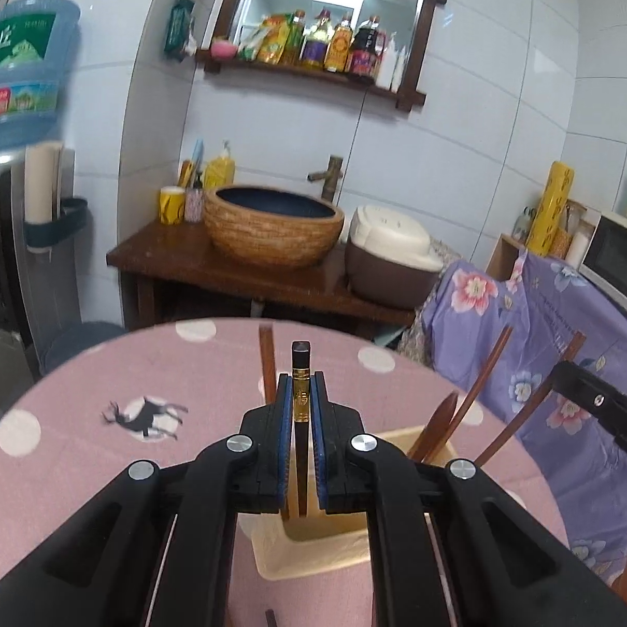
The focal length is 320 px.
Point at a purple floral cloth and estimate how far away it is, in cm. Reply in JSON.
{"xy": [471, 310], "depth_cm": 72.0}
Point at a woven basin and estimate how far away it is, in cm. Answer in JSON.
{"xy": [258, 225], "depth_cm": 68.9}
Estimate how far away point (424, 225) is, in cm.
111.5
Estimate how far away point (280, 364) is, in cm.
49.2
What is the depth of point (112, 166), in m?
0.643
